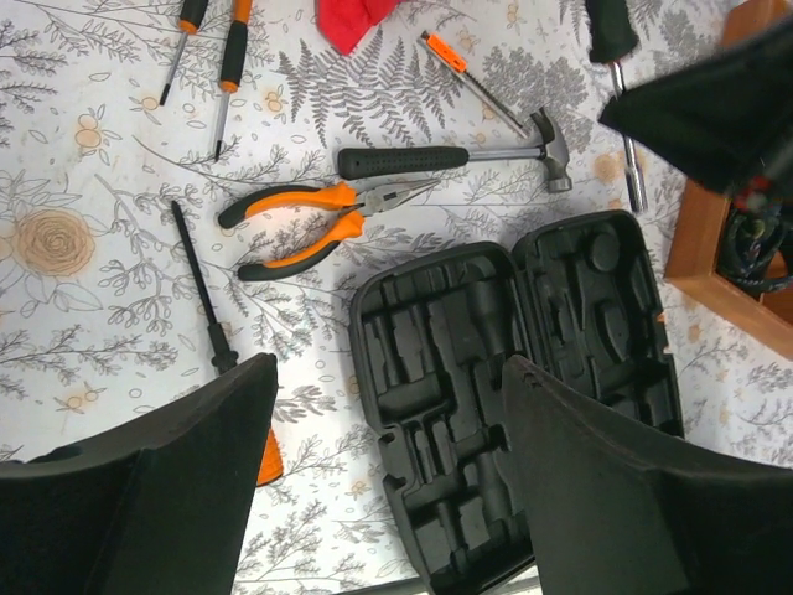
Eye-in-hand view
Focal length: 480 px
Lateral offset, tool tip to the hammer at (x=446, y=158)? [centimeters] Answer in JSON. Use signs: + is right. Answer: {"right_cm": 4.1}
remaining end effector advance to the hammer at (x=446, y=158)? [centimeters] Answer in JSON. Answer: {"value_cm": 24.3}
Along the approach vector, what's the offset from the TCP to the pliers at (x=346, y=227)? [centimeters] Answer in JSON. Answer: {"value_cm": 17.1}
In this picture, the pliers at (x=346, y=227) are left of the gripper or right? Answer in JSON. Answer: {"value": "left"}
